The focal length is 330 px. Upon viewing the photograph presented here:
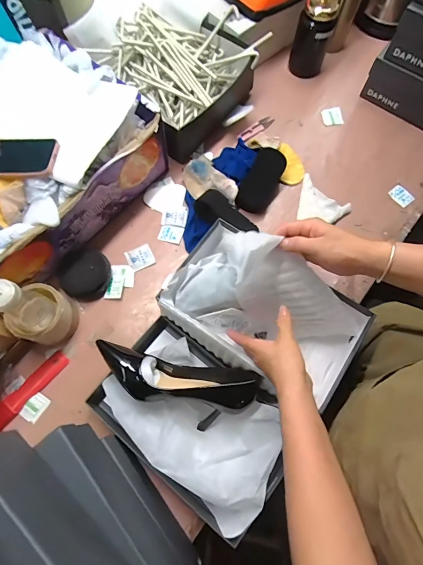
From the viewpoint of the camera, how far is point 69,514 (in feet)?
1.02

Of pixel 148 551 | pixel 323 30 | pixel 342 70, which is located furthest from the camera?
pixel 342 70

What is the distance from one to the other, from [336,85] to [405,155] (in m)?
0.23

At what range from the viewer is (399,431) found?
13.37 inches

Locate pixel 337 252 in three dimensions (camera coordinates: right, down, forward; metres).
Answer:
(0.160, -0.038, 0.422)

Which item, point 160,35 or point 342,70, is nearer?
point 160,35

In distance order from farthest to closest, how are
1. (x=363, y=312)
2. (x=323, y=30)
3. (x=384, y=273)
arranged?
(x=323, y=30)
(x=363, y=312)
(x=384, y=273)

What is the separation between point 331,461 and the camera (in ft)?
1.16

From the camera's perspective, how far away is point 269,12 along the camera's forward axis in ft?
2.20

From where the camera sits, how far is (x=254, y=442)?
0.50 metres

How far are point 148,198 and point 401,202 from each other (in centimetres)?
51.6

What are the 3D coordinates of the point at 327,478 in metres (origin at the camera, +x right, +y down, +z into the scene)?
(0.116, 0.197, 0.334)

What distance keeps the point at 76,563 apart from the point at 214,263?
0.43m

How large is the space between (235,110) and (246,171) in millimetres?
159

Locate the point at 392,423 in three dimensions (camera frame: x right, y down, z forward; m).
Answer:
(0.197, 0.153, 0.361)

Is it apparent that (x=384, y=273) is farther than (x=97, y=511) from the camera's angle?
Yes

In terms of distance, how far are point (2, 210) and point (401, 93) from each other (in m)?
0.80

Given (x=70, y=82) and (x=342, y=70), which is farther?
(x=342, y=70)

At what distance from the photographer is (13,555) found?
0.26m

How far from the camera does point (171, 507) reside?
1.674 ft

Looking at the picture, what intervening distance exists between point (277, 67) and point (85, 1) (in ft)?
1.39

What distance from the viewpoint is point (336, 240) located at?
42.6 centimetres

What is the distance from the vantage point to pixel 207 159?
0.70 metres
